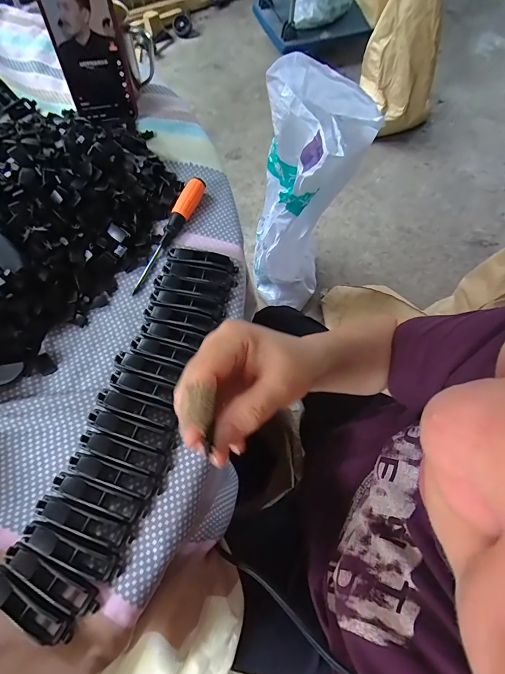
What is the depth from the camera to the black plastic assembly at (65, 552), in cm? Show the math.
Edges: (26, 529), (117, 571)
True size across the line of sight: about 7.4 cm
Size in pixels = sqrt((117 - 26)^2 + (571 - 529)^2) = 100 px
Focal length: about 350 px
Distance = focal length * true size / size in pixels = 350 * 7.4 / 100 = 25.9 cm
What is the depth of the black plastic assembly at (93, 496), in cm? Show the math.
Edges: (54, 481), (140, 511)
True size across the line of sight: about 7.1 cm
Size in pixels = sqrt((140 - 54)^2 + (511 - 481)^2) = 91 px
Distance = focal length * true size / size in pixels = 350 * 7.1 / 91 = 27.3 cm
